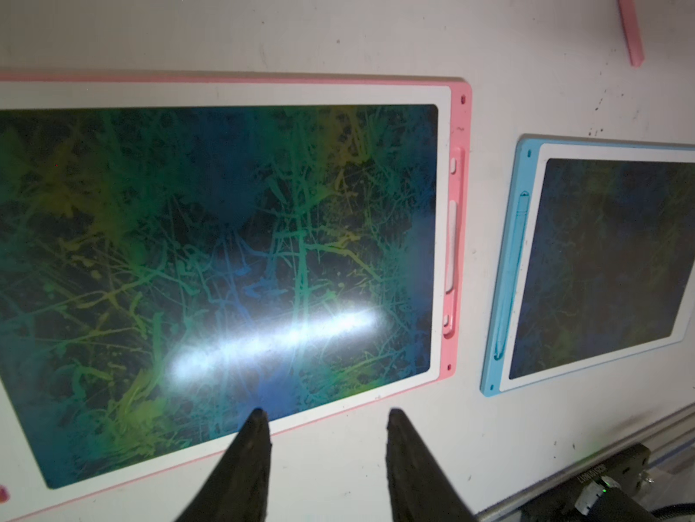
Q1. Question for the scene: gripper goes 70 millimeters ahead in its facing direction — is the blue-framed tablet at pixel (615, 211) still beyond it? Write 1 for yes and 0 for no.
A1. 1

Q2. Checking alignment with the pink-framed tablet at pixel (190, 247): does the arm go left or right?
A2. I'm going with left.

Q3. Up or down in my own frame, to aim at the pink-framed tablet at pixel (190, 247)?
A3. It has to go up to point at the pink-framed tablet at pixel (190, 247).

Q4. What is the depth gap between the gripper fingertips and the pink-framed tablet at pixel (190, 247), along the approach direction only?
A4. Something like 70 millimeters.

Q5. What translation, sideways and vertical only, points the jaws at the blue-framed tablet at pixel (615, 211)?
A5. Move the gripper 238 millimeters to the right and 12 millimeters up.

